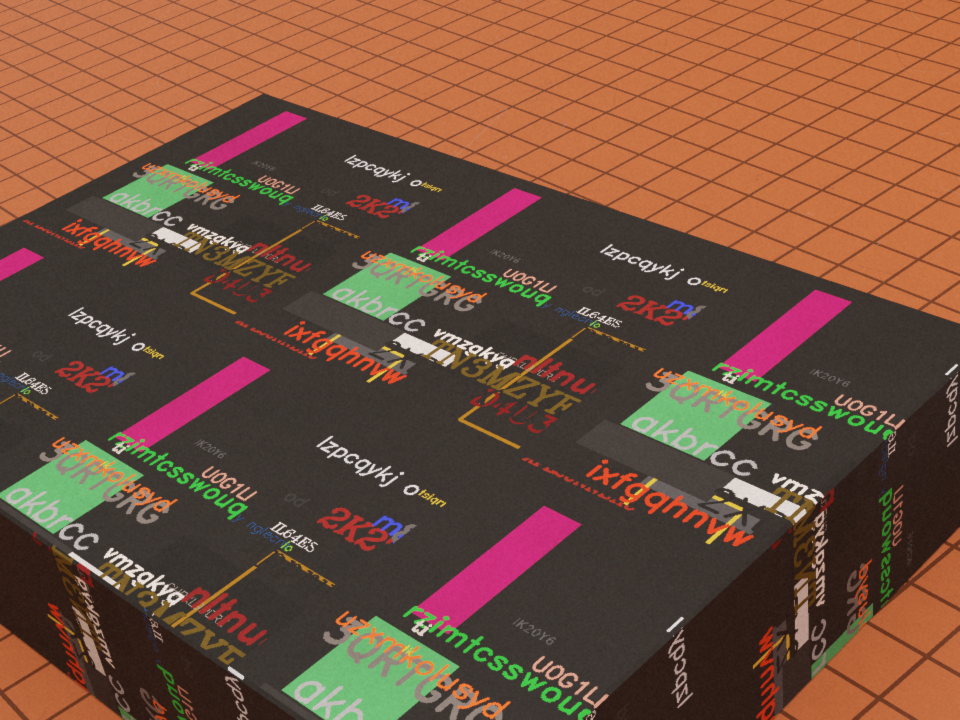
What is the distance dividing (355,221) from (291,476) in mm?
121

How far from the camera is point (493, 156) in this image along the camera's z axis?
61.6 cm

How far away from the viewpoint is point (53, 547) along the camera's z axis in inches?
14.41

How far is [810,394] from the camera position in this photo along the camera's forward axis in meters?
0.378

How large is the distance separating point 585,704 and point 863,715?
90 mm

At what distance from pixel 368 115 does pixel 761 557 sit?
1.212ft

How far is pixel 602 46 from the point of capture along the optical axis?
2.261 feet

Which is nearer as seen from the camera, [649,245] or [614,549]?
[614,549]

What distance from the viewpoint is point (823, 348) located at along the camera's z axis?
0.393 metres

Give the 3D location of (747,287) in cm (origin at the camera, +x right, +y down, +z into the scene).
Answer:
(7.0, -1.9, 42.0)

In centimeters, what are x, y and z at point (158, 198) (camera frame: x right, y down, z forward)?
(-10.1, -5.1, 50.4)

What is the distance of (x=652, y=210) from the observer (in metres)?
0.567

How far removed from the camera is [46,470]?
390 millimetres

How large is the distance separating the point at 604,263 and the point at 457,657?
151mm

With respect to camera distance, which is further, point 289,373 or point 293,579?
point 289,373

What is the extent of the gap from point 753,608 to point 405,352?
120 mm

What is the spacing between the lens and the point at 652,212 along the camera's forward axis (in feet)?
1.856

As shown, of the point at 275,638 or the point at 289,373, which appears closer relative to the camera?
the point at 275,638

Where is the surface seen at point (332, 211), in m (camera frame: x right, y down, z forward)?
(-0.044, -0.045, 0.482)

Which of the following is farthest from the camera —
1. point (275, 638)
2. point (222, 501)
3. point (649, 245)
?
point (649, 245)

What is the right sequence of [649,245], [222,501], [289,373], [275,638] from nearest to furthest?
[275,638], [222,501], [289,373], [649,245]

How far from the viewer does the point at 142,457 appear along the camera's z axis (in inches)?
15.36

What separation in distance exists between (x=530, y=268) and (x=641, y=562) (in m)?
0.126
